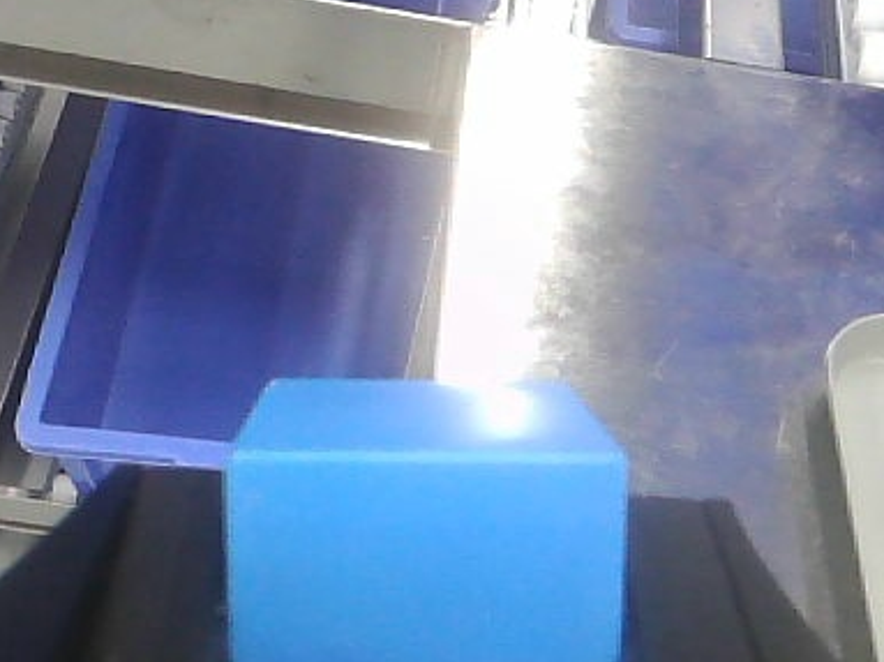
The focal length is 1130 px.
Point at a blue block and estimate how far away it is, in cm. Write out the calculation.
Location: (423, 600)
Endpoints: (229, 604), (624, 604)
Size in the image = 624 - 229 = 395 px
Physical size: about 3.3 cm
Distance from the camera = focal length * physical size / size in the image = 1130 * 3.3 / 395 = 9.4 cm
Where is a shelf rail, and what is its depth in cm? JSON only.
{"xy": [79, 21], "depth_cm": 55.4}
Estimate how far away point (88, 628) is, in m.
0.089
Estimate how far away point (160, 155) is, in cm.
111.1
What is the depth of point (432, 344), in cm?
40.8
